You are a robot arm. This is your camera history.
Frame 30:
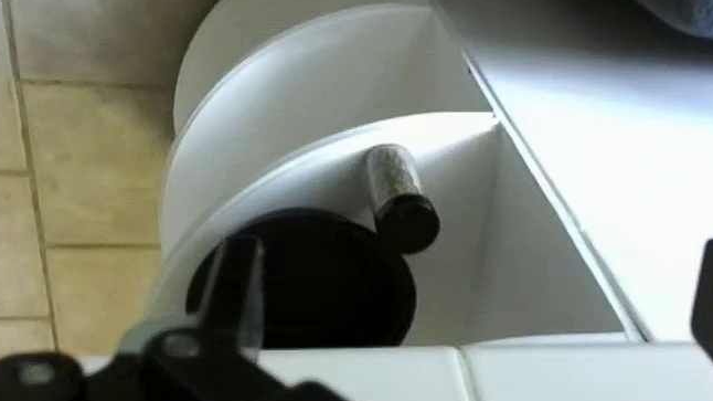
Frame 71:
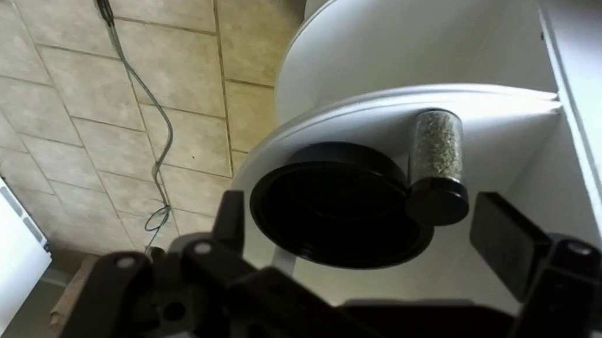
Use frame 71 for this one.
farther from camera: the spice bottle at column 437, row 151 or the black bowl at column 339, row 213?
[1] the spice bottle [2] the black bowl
[2]
